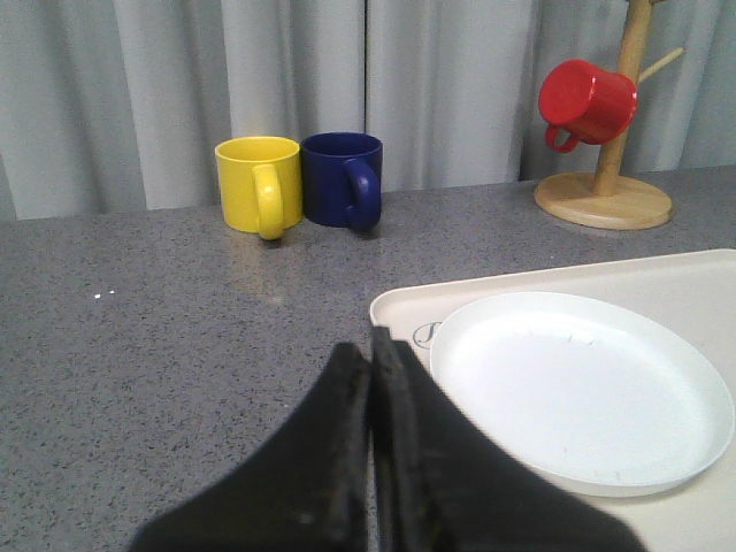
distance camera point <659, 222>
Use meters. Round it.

0.61 meters

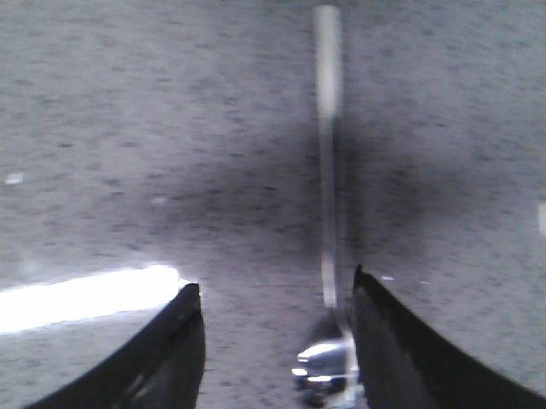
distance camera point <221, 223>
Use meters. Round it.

0.18 meters

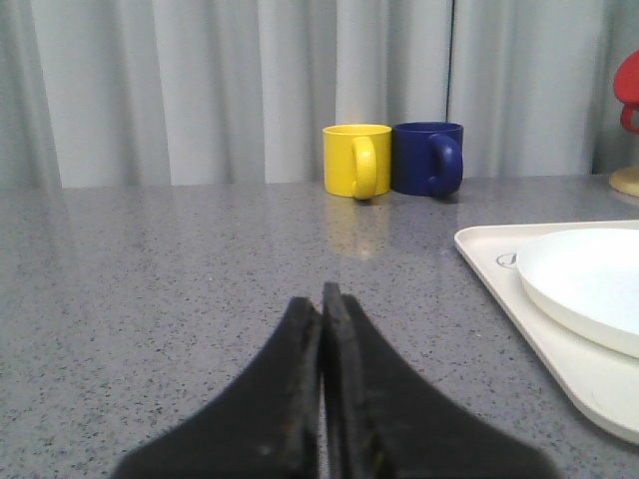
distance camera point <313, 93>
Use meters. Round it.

0.68 meters

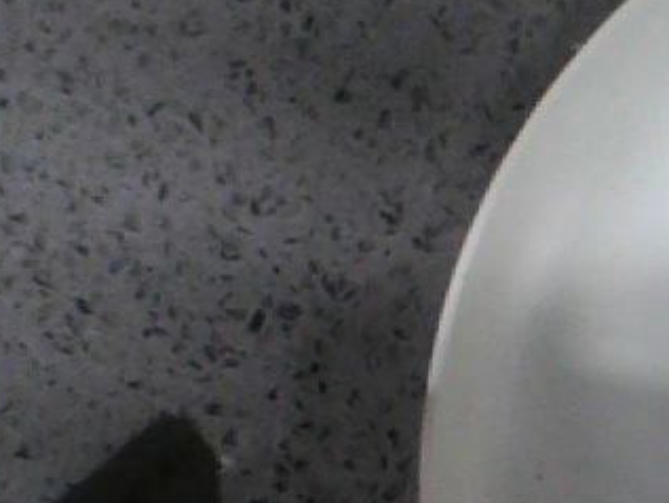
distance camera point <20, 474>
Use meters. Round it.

0.17 meters

